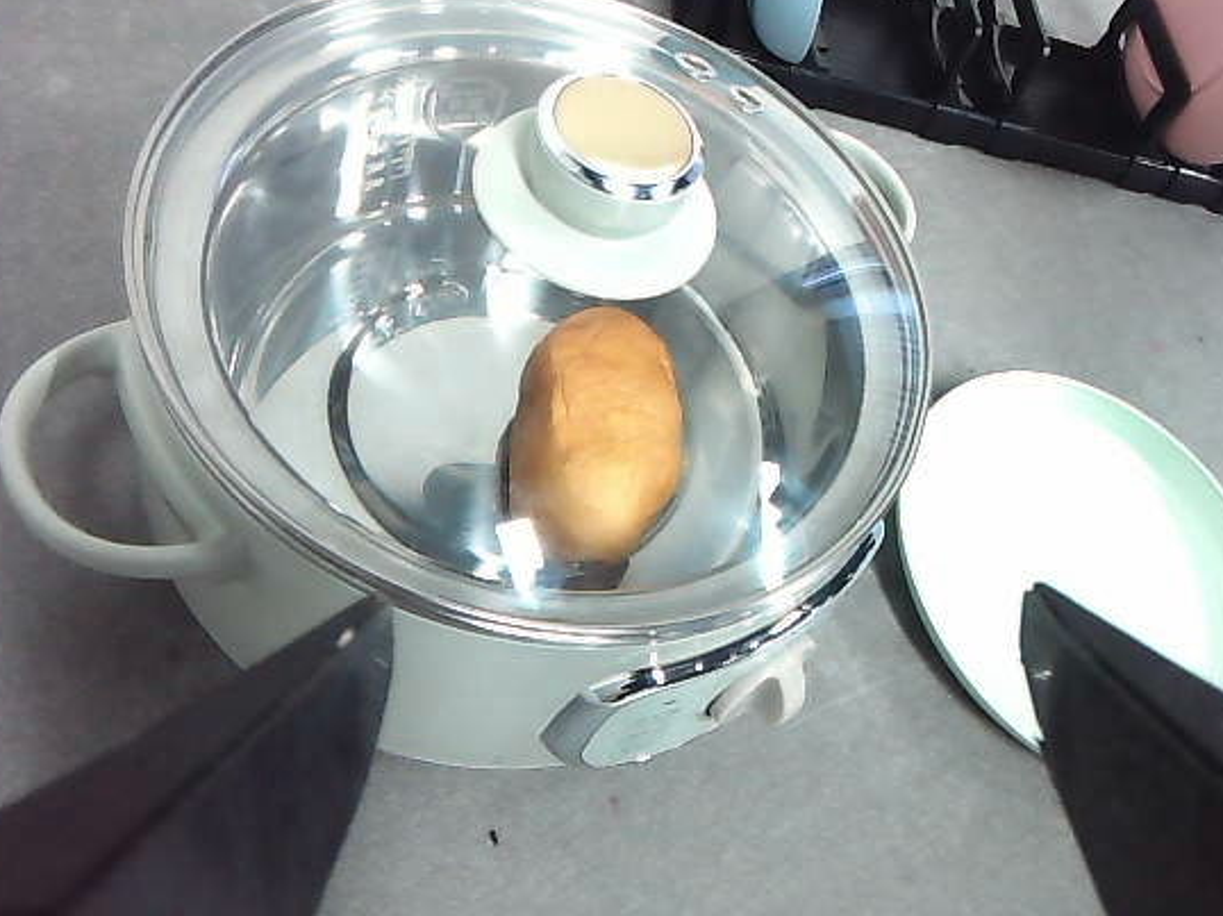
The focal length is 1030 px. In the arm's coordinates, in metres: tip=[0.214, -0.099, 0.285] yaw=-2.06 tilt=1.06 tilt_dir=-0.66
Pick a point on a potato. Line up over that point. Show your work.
Potato: pixel (596, 432)
Where the gripper would land: below the image
Offset right in the image ≈ 0.009 m
Offset up in the image ≈ 0.138 m
Image right, in the arm's axes = (cos(yaw), sin(yaw)) = (cos(-2.06), sin(-2.06)) = (-0.470, -0.883)
Image up, in the arm's axes = (-sin(yaw), cos(yaw)) = (0.883, -0.470)
Move = offset right × image right + offset up × image up = 0.009 × (-0.470, -0.883) + 0.138 × (0.883, -0.470) = (0.118, -0.073) m
New position = tip + move = (0.214, -0.099) + (0.118, -0.073) = (0.332, -0.172) m
Length of the move = √(0.118² + (-0.073)²) = 0.139 m
Lined up already (within 0.02 m)? 0.139 ≥ 0.02, so no
